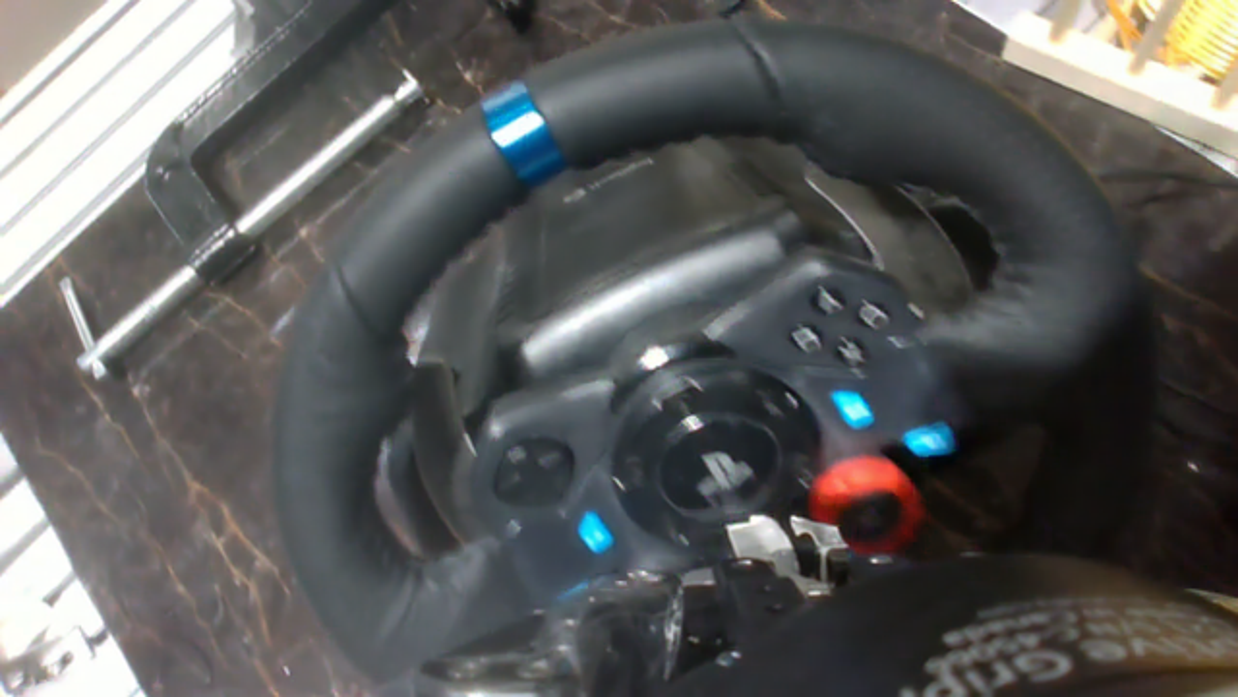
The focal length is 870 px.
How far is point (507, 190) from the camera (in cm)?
22.6
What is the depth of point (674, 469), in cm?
28.4
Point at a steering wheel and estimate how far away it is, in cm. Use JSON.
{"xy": [616, 457], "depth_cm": 28.4}
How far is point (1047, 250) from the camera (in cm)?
24.6
